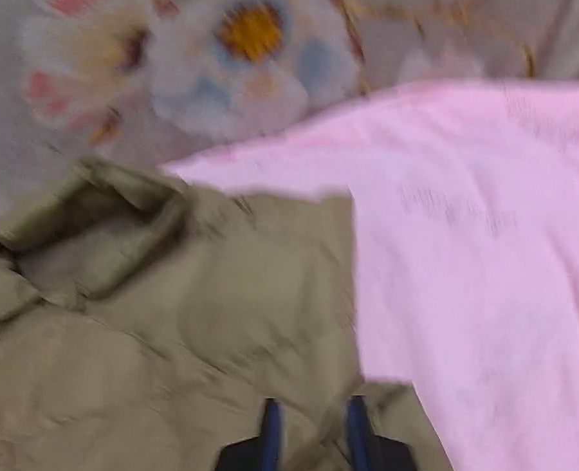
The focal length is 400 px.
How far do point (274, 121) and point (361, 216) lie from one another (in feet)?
0.66

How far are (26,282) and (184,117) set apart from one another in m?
0.25

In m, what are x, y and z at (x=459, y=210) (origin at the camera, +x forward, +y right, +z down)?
(0.288, 0.129, -0.023)

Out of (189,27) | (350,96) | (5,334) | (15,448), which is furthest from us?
(350,96)

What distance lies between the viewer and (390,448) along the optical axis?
88 millimetres

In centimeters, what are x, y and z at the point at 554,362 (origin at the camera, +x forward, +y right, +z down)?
(16.7, 13.8, 6.0)

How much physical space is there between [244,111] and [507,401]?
388 mm

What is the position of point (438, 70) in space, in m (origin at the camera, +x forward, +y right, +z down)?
(0.415, 0.165, -0.197)

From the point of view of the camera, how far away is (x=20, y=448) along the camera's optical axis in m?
0.18

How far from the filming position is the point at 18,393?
0.21 metres

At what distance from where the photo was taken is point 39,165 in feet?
1.40

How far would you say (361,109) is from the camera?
0.43 metres

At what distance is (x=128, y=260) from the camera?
0.894ft

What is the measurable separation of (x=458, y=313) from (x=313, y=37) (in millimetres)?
319

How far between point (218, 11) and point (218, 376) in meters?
0.34

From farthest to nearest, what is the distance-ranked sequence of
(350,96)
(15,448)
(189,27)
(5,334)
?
1. (350,96)
2. (189,27)
3. (5,334)
4. (15,448)

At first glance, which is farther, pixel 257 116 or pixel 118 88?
pixel 257 116

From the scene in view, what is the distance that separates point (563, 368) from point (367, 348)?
0.11 metres

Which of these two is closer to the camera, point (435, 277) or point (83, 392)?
point (83, 392)

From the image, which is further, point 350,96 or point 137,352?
point 350,96

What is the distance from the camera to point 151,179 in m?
0.29

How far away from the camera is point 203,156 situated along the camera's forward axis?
1.510 feet

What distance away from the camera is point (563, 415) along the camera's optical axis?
14.3cm
